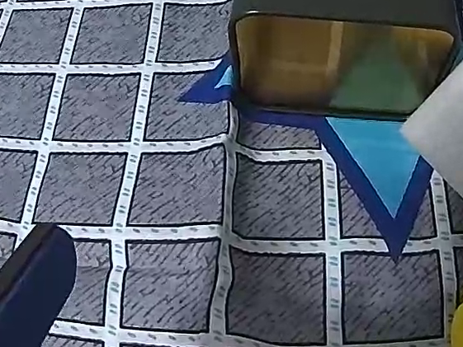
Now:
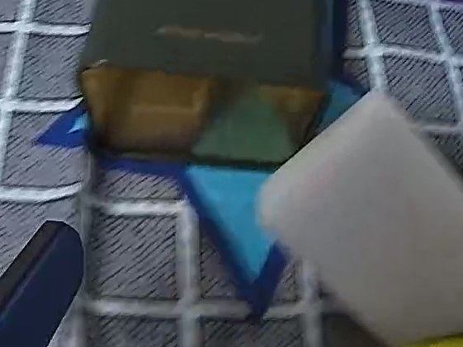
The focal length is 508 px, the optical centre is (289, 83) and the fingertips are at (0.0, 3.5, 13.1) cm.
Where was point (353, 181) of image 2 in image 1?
out of view
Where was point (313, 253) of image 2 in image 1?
[454, 178]
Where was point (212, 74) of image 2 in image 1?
[357, 22]
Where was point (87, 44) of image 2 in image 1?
[232, 4]
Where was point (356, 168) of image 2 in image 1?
out of view
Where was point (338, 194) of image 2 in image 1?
out of view
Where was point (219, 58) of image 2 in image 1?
[363, 6]
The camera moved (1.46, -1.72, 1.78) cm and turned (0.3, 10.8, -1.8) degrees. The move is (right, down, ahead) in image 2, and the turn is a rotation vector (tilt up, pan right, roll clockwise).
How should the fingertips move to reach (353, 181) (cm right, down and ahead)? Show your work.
Match in image 1: out of view, so can't triangulate
Depth ≈ 13.8 cm
Right of the camera = (x - centre x) * depth / focal length = (353 - 289) * 13.8 / 508 = 1.7 cm
Down from the camera = (y - centre y) * depth / focal length = (181 - 83) * 13.8 / 508 = 2.7 cm
From the fingertips = (right, down, depth) - fingertips = (1.7, 2.7, 13.8) - (0.0, 3.5, 13.1) = (1.7, -0.8, 0.7) cm
Would closing now pinch that exact spot? maybe
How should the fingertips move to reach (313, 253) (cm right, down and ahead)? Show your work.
Match in image 1: (454, 178)
Lens distortion: large, but it has little effect on this depth
Corrected for the turn = (454, 178) rotated by (-0.3, -10.8, 1.8) degrees = (350, 180)
Parallax in y = 180 - 253 = -73 px
Pixels from centre = 180 - 83 = 97 px
Depth = (focal length * move down - pixels from centre * move ahead) / parallax = (508 * (-1.72) - 97 * 1.78) / (-73) = (-873.76 - 172.66) / (-73) = -1046.42 / (-73) = 14.3 cm
Right of the camera ≈ 0.7 cm
Down from the camera ≈ 5.0 cm
From the fingertips = (right, down, depth) - fingertips = (0.7, 5.0, 14.3) - (0.0, 3.5, 13.1) = (0.7, 1.5, 1.2) cm
Would closing now pinch that exact spot? no
